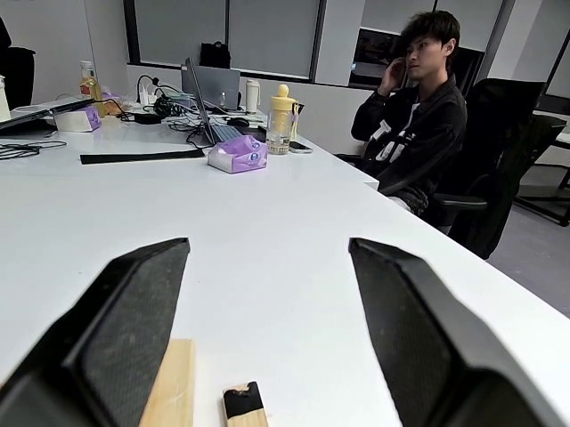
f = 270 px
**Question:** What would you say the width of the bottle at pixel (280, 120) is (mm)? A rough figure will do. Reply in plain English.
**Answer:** The breadth of the bottle at pixel (280, 120) is about 71 mm.

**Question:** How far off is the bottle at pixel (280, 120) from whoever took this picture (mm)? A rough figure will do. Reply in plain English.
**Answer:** In camera coordinates, the bottle at pixel (280, 120) has a depth of 765 mm.

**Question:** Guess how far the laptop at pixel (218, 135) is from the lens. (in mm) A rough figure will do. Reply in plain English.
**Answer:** The laptop at pixel (218, 135) is at a depth of 889 mm.

